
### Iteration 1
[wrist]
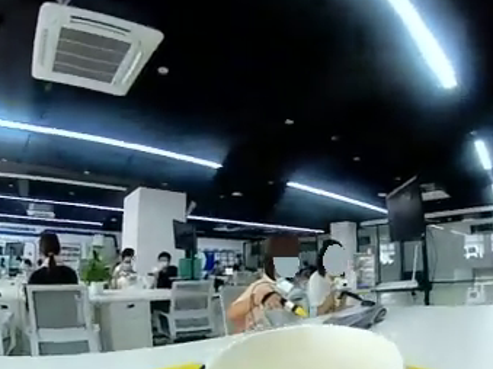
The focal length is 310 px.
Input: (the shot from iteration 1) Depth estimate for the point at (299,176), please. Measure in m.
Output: 5.12 m

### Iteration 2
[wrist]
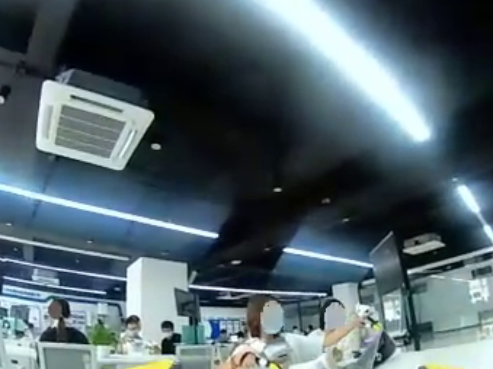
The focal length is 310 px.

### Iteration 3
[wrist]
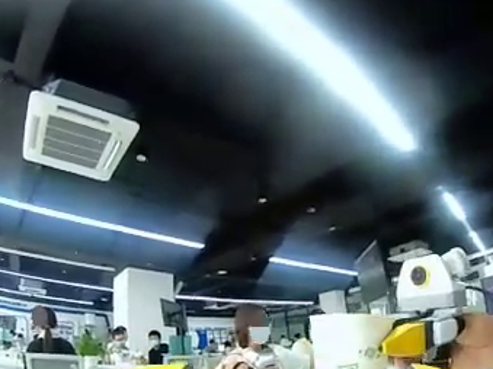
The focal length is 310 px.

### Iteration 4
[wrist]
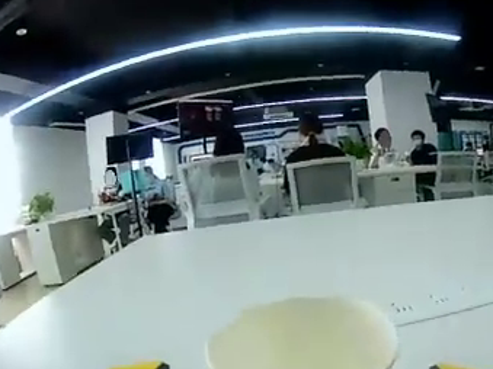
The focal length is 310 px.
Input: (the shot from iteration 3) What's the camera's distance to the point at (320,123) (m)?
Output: 2.65 m
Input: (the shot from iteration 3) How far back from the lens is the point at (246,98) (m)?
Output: 2.37 m
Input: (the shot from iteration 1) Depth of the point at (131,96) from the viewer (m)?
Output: 2.85 m
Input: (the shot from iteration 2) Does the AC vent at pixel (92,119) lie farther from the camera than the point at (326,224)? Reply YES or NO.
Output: NO
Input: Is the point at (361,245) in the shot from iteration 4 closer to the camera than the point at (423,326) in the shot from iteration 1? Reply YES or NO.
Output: YES
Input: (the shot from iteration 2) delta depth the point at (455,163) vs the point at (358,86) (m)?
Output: 0.81 m
